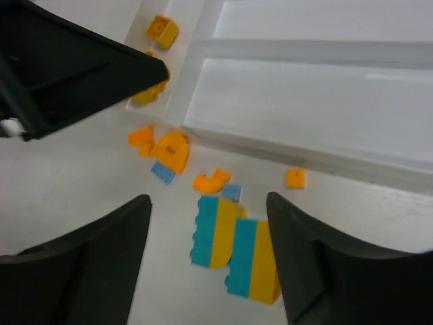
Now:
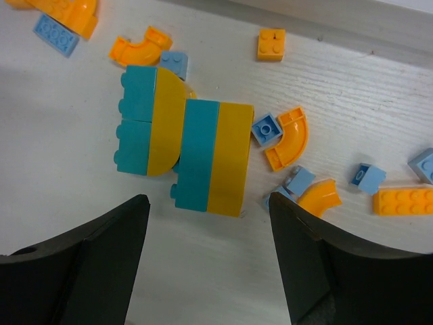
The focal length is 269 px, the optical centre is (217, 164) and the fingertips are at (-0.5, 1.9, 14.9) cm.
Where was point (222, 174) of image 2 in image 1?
[259, 271]
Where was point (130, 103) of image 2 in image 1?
[201, 219]
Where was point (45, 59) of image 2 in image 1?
[155, 187]
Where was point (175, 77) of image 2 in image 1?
[229, 203]
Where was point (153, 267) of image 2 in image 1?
out of view
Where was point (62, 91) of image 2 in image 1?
[162, 207]
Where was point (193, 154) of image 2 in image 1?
[240, 255]
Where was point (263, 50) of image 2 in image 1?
[290, 183]
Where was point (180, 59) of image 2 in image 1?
[236, 188]
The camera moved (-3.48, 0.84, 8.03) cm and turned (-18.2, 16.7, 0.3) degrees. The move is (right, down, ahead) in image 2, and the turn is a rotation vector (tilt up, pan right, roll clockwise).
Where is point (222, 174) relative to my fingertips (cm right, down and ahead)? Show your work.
In image 1: (259, 271)
Lens distortion: small
Without the rotation = (259, 271) rotated by (18.2, -16.7, -0.3) degrees = (180, 180)
Disparity in x = 180 - 222 = -42 px
Pixels from centre = 180 - 217 = -37 px
Depth = (focal length * move right - pixels from centre * move ahead) / disparity = (269 * (-3.48) - (-37) * 8.03) / (-42) = (-936.12 - (-297.11)) / (-42) = -639.01 / (-42) = 15.2 cm
Right of the camera = (x - centre x) * depth / focal length = (222 - 217) * 15.2 / 269 = 0.3 cm
Down from the camera = (y - centre y) * depth / focal length = (174 - 164) * 15.2 / 269 = 0.6 cm
From the fingertips = (right, down, depth) - fingertips = (0.3, 0.6, 15.2) - (-0.5, 1.9, 14.9) = (0.8, -1.3, 0.3) cm
Between the fingers? maybe
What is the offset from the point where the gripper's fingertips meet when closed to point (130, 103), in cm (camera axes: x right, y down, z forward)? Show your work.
In image 1: (201, 219)
Lens distortion: small
Without the rotation = (201, 219) rotated by (18.2, -16.7, -0.3) degrees = (119, 133)
Disparity in y = 133 - 103 = 30 px
Pixels from centre = 133 - 164 = -31 px
Depth = (focal length * move down - pixels from centre * move ahead) / disparity = (269 * 0.84 - (-31) * 8.03) / 30 = (225.96 - (-248.93)) / 30 = 474.89 / 30 = 15.8 cm
Right of the camera = (x - centre x) * depth / focal length = (130 - 217) * 15.8 / 269 = -5.1 cm
Down from the camera = (y - centre y) * depth / focal length = (103 - 164) * 15.8 / 269 = -3.6 cm
From the fingertips = (right, down, depth) - fingertips = (-5.1, -3.6, 15.8) - (-0.5, 1.9, 14.9) = (-4.6, -5.5, 0.9) cm
Between the fingers? no
